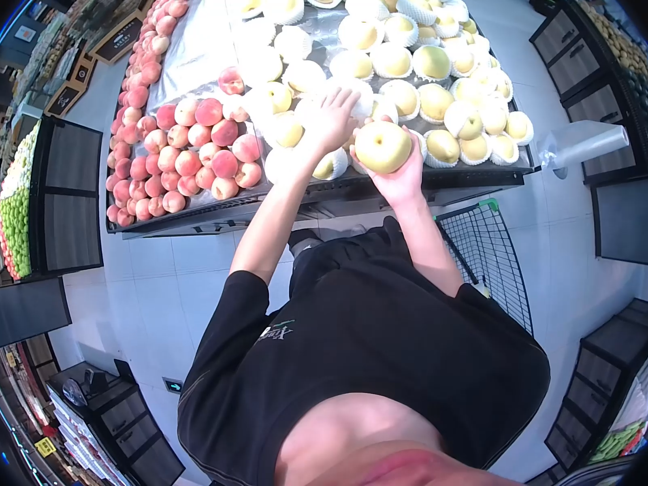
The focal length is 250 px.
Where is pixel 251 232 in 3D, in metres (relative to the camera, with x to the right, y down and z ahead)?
(-0.120, -0.017, 0.404)

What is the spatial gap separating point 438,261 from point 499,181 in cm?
56.4

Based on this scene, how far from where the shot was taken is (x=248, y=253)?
0.39 metres

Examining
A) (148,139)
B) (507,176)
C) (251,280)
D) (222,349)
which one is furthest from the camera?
(507,176)

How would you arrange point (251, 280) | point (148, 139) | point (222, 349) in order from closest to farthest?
1. point (222, 349)
2. point (251, 280)
3. point (148, 139)

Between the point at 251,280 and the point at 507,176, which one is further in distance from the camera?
the point at 507,176

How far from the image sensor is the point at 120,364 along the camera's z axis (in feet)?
6.42

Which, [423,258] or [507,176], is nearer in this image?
[423,258]

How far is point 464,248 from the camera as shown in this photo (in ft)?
3.60

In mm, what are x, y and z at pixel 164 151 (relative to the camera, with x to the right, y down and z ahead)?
(-468, -268, 589)

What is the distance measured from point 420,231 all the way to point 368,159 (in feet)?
0.49

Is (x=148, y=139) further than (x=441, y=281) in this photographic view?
Yes

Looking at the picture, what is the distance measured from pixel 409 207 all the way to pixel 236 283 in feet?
0.99

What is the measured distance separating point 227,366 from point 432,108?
2.202 ft

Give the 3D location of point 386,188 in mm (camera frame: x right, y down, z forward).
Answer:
(105, -93, 405)

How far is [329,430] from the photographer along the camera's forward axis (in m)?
0.16

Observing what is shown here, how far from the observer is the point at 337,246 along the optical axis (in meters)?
0.58

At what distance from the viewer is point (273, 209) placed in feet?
1.32

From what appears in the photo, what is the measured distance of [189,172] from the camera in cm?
61.4

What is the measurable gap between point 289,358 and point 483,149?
682 millimetres

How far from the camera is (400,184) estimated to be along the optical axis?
387mm

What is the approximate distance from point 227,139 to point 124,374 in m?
3.18

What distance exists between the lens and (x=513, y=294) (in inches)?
32.82
